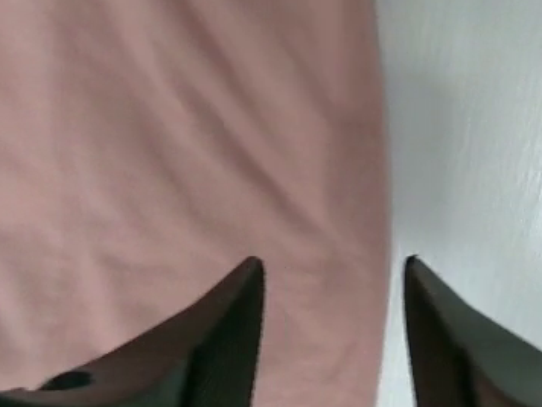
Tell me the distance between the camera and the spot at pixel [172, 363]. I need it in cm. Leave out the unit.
8.5
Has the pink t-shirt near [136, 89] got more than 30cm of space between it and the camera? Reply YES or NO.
NO
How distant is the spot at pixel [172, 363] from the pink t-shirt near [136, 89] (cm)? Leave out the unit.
14.3
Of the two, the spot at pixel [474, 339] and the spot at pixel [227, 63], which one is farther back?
spot at pixel [227, 63]
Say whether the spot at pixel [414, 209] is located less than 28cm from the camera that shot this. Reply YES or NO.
YES
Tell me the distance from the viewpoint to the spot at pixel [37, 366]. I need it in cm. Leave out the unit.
26.3
